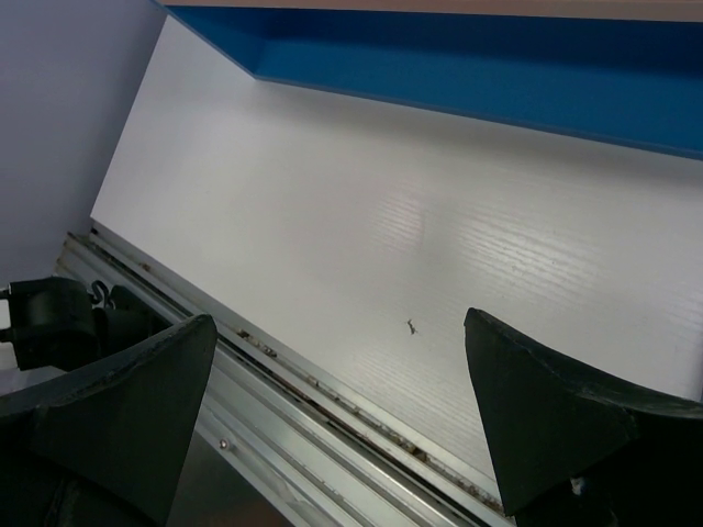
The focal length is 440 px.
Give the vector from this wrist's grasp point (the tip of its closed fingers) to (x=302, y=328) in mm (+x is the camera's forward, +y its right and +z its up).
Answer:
(258, -42, -39)

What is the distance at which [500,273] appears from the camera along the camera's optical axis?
0.321 metres

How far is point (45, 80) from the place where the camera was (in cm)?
59.9

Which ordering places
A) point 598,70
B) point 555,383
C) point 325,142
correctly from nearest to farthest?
1. point 555,383
2. point 598,70
3. point 325,142

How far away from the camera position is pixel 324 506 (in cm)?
35.9

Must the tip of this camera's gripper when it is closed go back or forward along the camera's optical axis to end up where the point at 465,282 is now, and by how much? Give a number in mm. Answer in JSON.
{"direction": "forward", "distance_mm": 185}

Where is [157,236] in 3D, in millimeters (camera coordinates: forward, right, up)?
(556, -252, 39)

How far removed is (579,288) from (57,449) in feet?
0.980

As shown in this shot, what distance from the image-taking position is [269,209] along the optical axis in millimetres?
459

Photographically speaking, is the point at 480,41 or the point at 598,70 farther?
the point at 480,41

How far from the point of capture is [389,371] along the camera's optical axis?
352mm

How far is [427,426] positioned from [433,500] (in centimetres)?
5.2

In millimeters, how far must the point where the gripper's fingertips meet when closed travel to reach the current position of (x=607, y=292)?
217

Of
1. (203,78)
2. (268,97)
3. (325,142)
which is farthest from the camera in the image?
(203,78)

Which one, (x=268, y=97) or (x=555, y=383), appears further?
(x=268, y=97)

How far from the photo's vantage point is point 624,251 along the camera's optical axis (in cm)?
28.1

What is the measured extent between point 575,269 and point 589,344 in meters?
0.051

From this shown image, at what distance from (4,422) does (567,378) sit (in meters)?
0.096

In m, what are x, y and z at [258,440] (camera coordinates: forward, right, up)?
(0.408, -0.090, -0.165)

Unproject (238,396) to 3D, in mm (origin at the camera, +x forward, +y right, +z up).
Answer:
(432, -115, -130)

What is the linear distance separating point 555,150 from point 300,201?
236 millimetres

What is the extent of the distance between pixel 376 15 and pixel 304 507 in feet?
1.503

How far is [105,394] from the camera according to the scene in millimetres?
85

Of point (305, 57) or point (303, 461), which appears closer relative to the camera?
point (303, 461)

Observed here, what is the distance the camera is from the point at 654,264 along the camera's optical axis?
0.271 m

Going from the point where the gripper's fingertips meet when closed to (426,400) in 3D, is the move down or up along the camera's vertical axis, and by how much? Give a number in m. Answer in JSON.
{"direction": "down", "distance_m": 0.083}

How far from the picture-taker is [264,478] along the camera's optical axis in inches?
15.62
